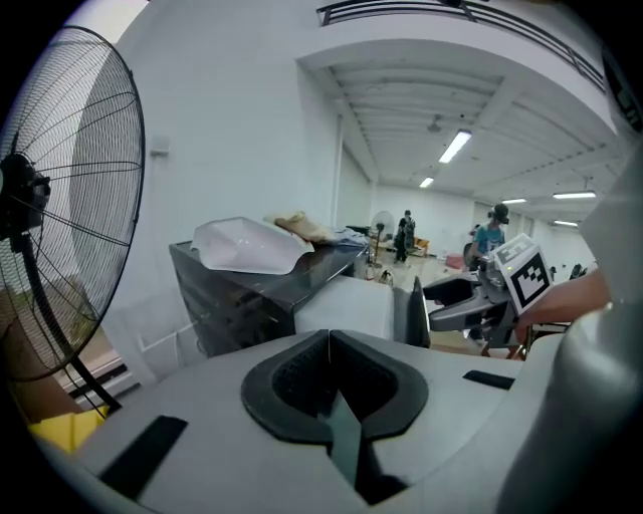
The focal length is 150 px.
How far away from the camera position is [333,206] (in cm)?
217.5

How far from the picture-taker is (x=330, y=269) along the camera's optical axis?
279mm

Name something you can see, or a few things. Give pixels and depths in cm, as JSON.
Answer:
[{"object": "drawer", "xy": [346, 306], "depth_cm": 21.8}]

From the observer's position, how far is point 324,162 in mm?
1709

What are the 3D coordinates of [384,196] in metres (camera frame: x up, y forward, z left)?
(2.180, 5.153, -2.169)

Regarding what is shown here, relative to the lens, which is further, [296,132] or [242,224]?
[296,132]

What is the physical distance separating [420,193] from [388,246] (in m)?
2.312

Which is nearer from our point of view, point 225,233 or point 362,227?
point 225,233

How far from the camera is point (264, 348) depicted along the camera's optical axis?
7.6cm

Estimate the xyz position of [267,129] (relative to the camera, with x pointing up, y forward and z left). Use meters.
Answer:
(0.907, 0.864, 0.407)

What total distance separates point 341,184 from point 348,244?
2.393 m

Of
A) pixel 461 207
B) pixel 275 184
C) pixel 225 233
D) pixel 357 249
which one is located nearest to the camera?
pixel 225 233

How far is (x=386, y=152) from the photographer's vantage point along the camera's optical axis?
3.164 meters

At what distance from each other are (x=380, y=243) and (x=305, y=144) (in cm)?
354.7

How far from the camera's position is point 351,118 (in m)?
2.014

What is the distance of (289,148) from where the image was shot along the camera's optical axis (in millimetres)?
1120

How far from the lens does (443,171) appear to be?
125.41 inches

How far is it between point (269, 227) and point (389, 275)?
8.238ft
